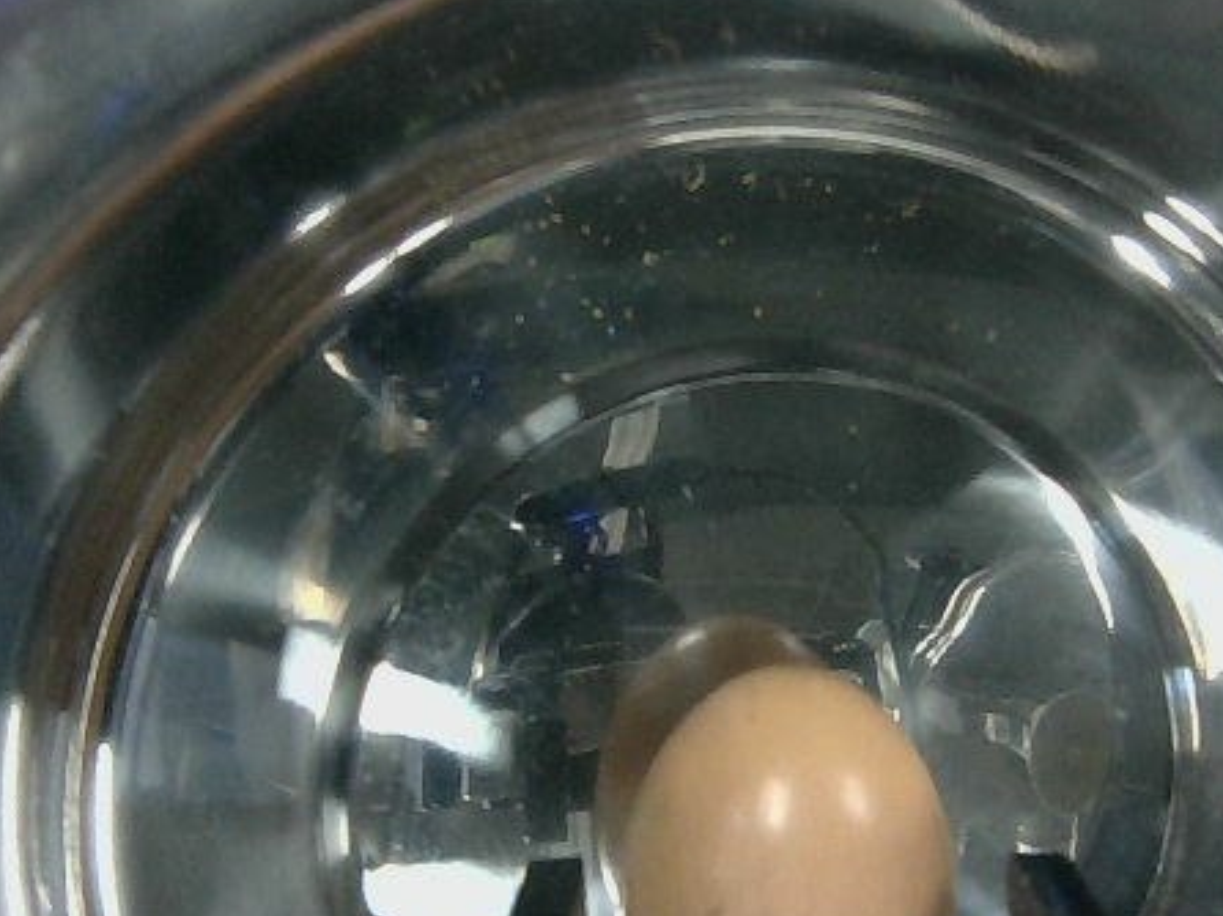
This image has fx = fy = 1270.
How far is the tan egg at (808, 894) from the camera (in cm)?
17.0
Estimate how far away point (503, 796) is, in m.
0.19
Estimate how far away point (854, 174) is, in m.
0.18
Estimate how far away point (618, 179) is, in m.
0.17
